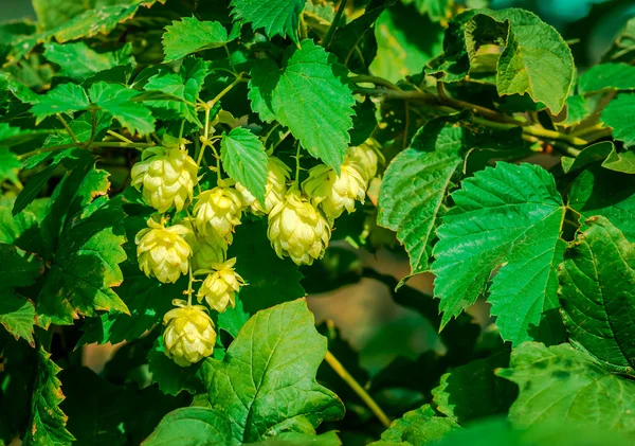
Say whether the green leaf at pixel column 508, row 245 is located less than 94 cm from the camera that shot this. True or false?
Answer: True.
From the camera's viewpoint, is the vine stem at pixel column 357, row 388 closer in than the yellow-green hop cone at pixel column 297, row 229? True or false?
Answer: False.
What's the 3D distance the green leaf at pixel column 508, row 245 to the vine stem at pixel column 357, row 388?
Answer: Roughly 146 mm.
